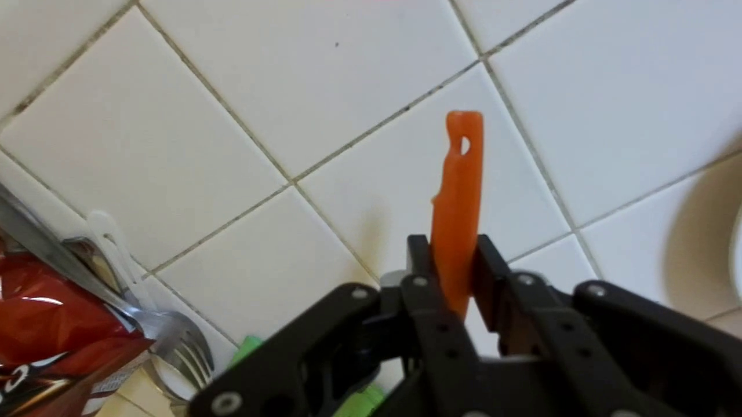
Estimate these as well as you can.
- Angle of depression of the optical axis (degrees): 60
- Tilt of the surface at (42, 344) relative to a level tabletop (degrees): 28
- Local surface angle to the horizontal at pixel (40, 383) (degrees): 64
